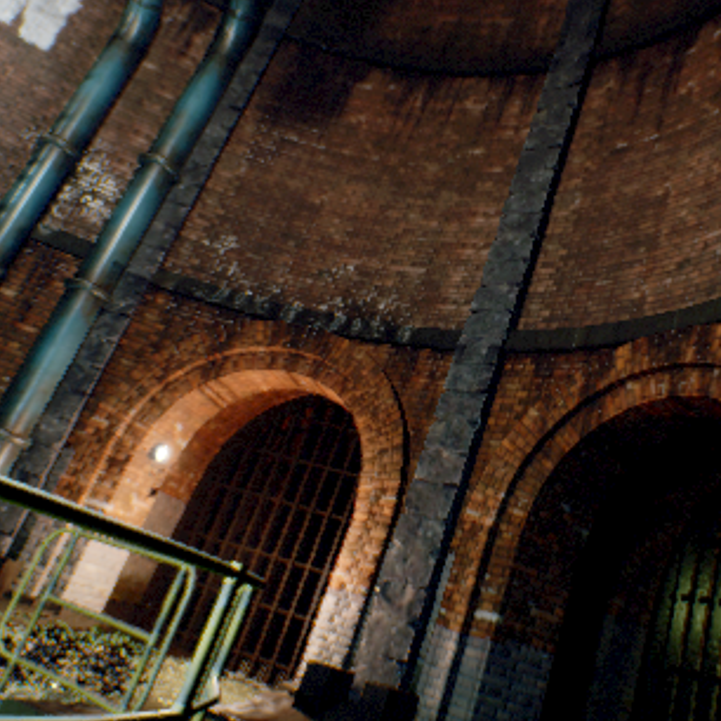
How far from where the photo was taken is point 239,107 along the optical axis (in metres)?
12.5

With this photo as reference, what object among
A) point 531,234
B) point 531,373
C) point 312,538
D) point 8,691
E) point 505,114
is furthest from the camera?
point 312,538

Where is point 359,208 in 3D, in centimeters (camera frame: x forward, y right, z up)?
(1176, 7, 239)

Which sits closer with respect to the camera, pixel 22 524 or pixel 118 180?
pixel 22 524

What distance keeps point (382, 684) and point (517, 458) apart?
8.69 feet

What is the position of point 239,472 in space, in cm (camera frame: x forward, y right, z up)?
(1352, -190, -185)

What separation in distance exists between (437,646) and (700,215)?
5.44 m

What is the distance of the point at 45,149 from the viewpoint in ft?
37.5

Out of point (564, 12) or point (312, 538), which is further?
point (312, 538)

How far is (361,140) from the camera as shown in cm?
1229

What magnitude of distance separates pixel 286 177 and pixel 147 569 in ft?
21.6

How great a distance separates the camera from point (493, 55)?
39.8 ft

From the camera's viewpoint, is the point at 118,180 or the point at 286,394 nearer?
the point at 118,180

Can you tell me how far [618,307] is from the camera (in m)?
8.30

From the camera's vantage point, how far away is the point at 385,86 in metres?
12.6

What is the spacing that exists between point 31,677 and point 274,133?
323 inches

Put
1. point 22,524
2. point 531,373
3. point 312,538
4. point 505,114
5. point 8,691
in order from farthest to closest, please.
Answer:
1. point 312,538
2. point 505,114
3. point 22,524
4. point 531,373
5. point 8,691

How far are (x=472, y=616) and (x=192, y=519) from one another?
6.78m

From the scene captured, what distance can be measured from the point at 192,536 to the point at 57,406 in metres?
3.54

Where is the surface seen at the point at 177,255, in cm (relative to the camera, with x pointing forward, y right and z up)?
(1184, -259, 161)

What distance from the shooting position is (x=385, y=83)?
41.6 feet

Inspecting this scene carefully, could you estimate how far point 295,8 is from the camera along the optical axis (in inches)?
518

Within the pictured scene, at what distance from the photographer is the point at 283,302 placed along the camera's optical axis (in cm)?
1139
